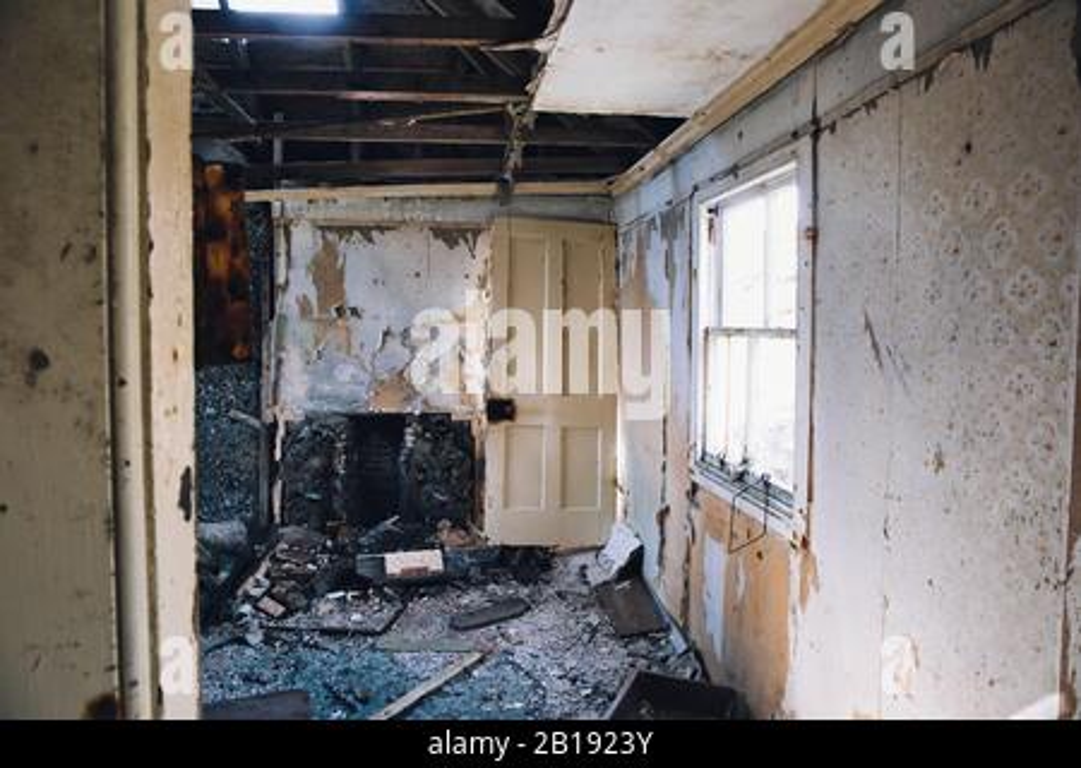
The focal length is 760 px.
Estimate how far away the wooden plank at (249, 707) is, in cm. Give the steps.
Edge pixels: (202, 707), (310, 705)
True size ≈ 33.8 cm
Size in pixels = √((310 − 202)² + (707 − 705)²) = 108 px
Distance = focal length × true size / size in pixels = 760 × 33.8 / 108 = 237.9 cm
